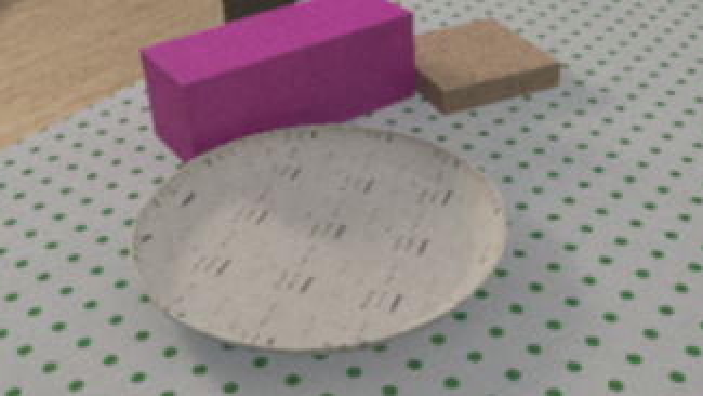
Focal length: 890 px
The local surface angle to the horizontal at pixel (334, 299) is 0°.
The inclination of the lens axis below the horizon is 34°.
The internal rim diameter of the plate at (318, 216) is 9 inches.
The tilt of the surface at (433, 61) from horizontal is 1°.
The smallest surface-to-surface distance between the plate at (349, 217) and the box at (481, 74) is 3 inches.
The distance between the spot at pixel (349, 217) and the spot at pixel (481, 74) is 7 inches.
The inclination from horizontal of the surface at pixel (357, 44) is 89°.
